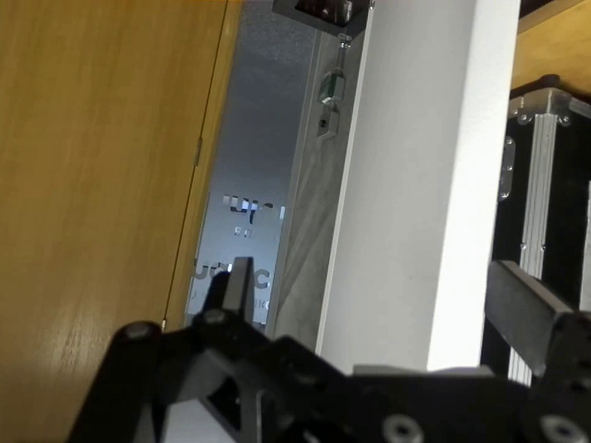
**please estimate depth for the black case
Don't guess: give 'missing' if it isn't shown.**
0.61 metres.

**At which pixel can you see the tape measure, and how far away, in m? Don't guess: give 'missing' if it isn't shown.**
missing

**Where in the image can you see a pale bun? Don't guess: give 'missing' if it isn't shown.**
missing

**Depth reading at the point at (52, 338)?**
1.32 metres.

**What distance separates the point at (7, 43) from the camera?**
1.33 metres.

